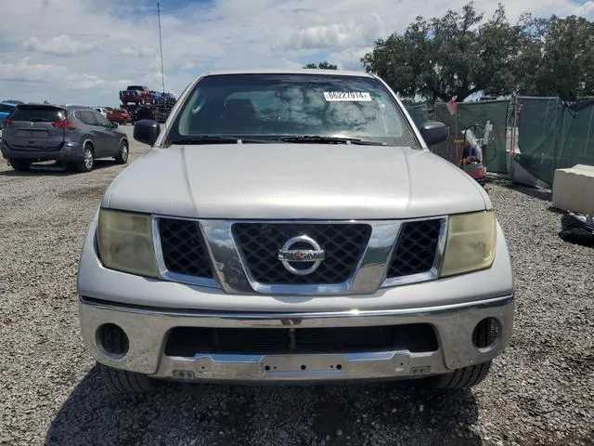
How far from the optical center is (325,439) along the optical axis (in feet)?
7.68

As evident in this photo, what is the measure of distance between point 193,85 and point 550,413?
3.13 m

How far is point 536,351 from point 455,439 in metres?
1.17

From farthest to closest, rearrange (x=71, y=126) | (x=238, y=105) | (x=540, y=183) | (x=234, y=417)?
(x=71, y=126) > (x=540, y=183) > (x=238, y=105) > (x=234, y=417)

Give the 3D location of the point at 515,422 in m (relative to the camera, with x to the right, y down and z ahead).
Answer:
(1.12, 1.02, 2.48)

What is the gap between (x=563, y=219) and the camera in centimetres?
624

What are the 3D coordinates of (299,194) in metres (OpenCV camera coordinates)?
(0.01, -0.12, 2.05)

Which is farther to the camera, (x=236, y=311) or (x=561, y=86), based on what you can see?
(x=561, y=86)

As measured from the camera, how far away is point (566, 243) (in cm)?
580

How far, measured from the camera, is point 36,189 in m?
10.2

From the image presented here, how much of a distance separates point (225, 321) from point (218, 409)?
87 centimetres

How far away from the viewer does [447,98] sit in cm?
4794

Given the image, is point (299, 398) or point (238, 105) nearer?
point (299, 398)

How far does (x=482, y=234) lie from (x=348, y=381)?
87 cm

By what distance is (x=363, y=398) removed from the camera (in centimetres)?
265

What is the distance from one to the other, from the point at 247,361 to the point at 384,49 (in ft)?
166

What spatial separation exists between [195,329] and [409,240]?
3.26 feet

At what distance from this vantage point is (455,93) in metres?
48.0

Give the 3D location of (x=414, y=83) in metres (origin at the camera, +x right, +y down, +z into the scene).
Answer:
(11.37, -13.53, 46.94)

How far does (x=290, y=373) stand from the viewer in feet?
6.57

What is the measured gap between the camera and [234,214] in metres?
1.97

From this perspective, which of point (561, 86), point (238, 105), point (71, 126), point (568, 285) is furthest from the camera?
point (561, 86)
